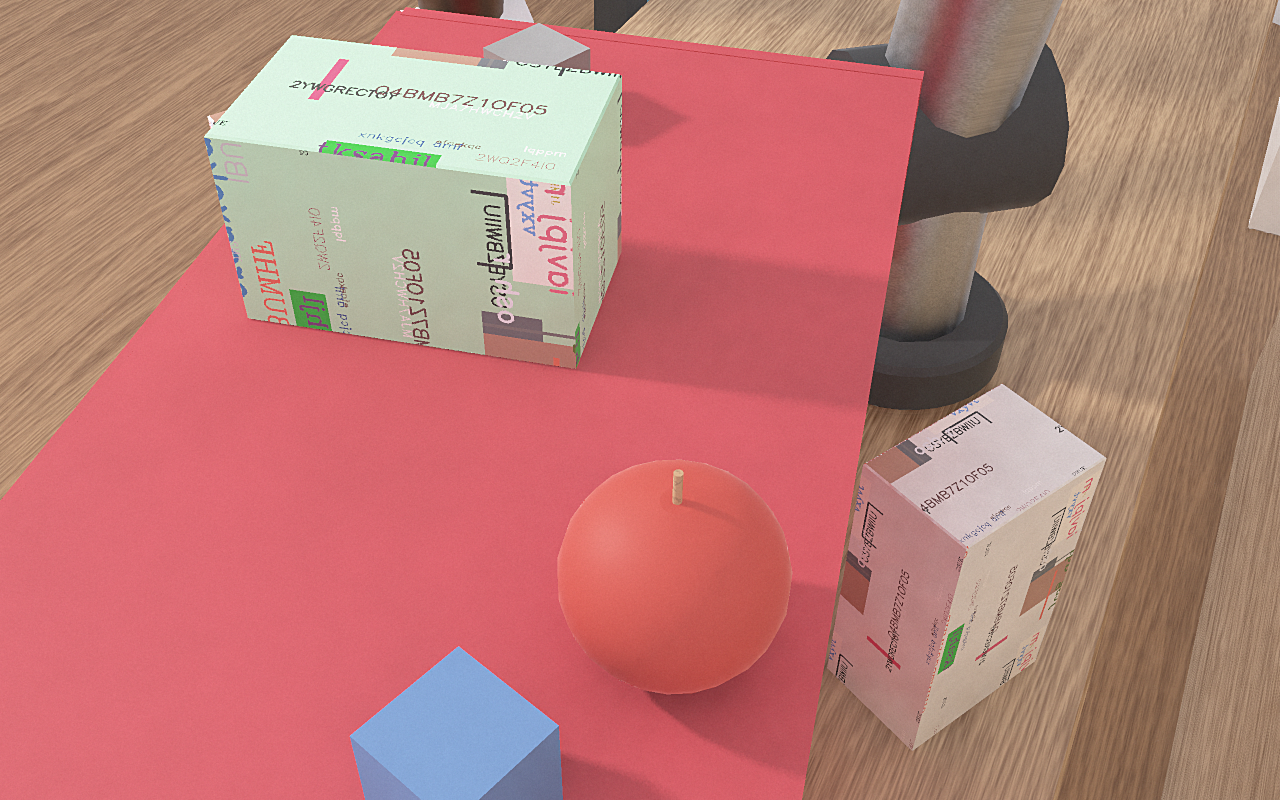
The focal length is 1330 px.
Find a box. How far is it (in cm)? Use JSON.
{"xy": [958, 560], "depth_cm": 55.5}
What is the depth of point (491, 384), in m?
0.449
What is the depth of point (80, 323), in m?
2.125
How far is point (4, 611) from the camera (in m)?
0.377
